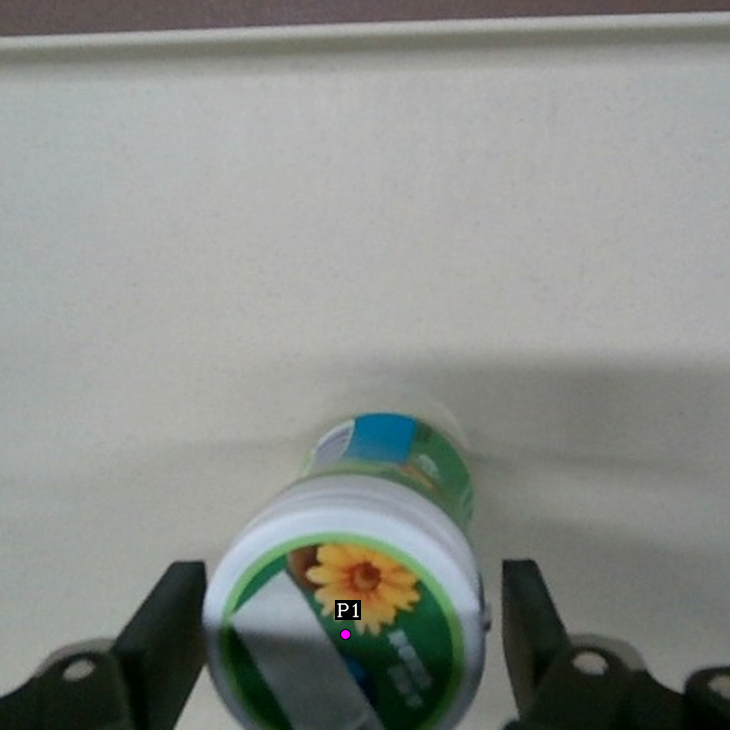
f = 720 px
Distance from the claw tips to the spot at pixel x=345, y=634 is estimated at 25 millimetres.
